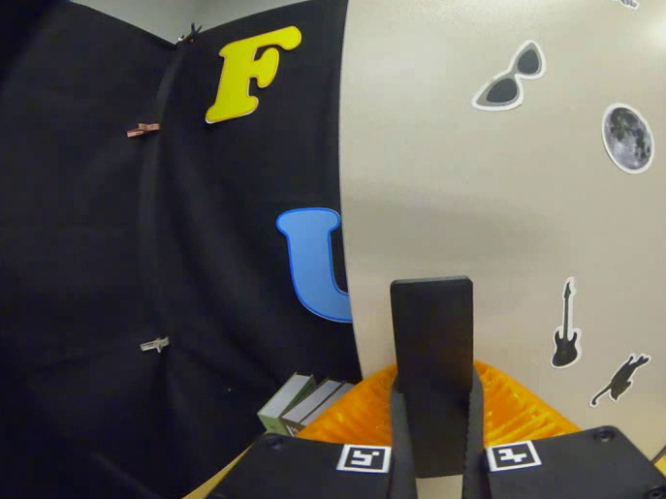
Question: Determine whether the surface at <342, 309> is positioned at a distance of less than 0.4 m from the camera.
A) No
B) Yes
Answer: A

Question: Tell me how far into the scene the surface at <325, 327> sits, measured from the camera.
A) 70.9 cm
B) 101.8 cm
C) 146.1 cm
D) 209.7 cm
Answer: A

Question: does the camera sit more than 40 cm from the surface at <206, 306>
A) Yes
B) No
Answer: A

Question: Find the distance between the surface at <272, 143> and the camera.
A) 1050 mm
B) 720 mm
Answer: B

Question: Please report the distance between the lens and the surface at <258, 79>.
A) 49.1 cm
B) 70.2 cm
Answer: B

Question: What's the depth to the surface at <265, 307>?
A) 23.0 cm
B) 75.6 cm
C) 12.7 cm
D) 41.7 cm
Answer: B

